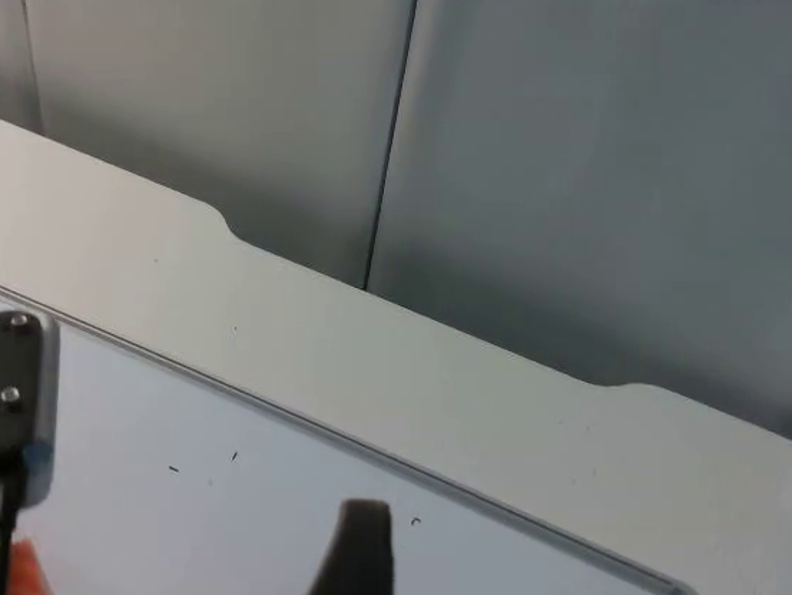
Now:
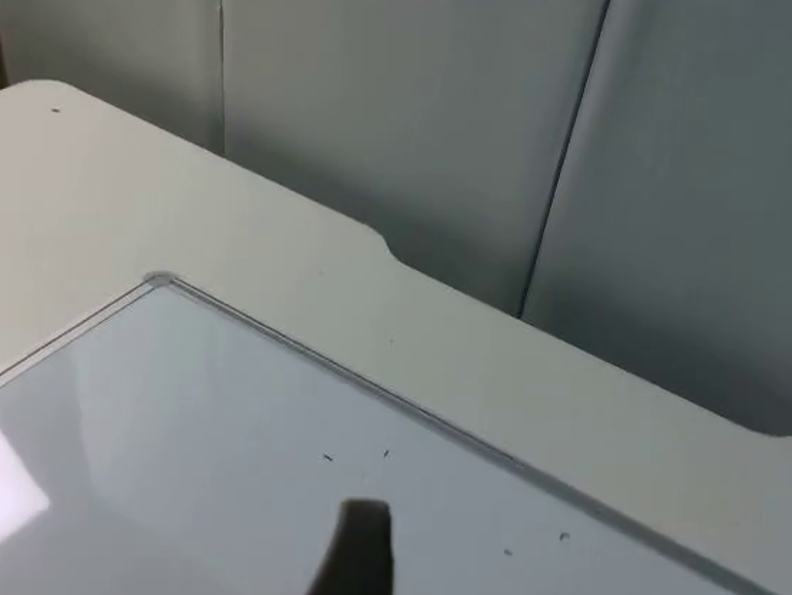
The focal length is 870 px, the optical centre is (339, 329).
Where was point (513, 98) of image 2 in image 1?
[338, 68]
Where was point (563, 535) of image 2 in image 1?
[414, 519]
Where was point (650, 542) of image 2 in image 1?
[498, 515]
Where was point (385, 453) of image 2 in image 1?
[234, 456]
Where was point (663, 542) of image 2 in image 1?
[510, 513]
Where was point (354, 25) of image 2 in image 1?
out of view
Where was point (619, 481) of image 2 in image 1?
[466, 454]
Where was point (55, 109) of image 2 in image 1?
out of view
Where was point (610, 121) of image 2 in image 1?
[435, 91]
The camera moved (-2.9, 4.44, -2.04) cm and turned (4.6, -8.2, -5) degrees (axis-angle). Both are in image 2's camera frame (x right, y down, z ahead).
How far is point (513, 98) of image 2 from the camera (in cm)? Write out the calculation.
In image 1: (338, 68)
Lens distortion: small
Corrected for the turn = (338, 68) rotated by (-4.6, 8.2, 5) degrees = (482, 146)
Parallax in y = 146 − 98 = 48 px
Pixels from centre = 146 − 329 = -183 px
Depth = (focal length × move down − pixels from centre × move ahead) ÷ parallax = (870 × 4.44 − (-183) × (-2.04)) ÷ 48 = (3862.8 − 373.32) ÷ 48 = 3489.48 ÷ 48 = 72.7 cm
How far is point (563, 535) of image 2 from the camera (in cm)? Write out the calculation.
In image 1: (414, 519)
Lens distortion: small
Corrected for the turn = (414, 519) rotated by (-4.6, 8.2, 5) degrees = (524, 610)
Parallax in y = 610 − 535 = 75 px
Pixels from centre = 610 − 329 = 281 px
Depth = (focal length × move down − pixels from centre × move ahead) ÷ parallax = (870 × 4.44 − 281 × (-2.04)) ÷ 75 = (3862.8 − (-573.24)) ÷ 75 = 4436.04 ÷ 75 = 59.1 cm
